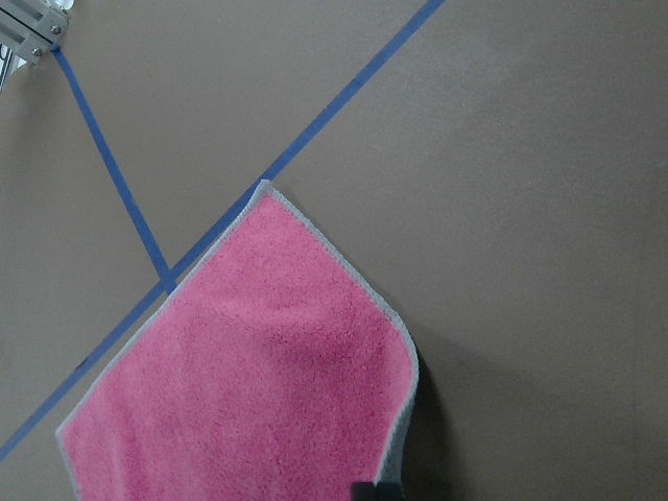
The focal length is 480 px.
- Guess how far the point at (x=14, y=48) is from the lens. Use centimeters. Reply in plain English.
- I'd estimate 51.2 cm.
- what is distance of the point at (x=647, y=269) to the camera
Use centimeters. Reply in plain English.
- I'd estimate 19.9 cm.
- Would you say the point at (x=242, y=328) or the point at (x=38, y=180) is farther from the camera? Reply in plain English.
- The point at (x=38, y=180) is the more distant one.
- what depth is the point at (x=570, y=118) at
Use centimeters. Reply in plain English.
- Maybe 23.3 cm.
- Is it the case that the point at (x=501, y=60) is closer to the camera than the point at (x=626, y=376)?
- nope
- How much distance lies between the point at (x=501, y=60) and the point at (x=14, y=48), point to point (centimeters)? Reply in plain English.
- It's about 51.3 cm.
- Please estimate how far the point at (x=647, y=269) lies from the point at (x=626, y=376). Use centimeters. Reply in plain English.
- About 4.5 cm.
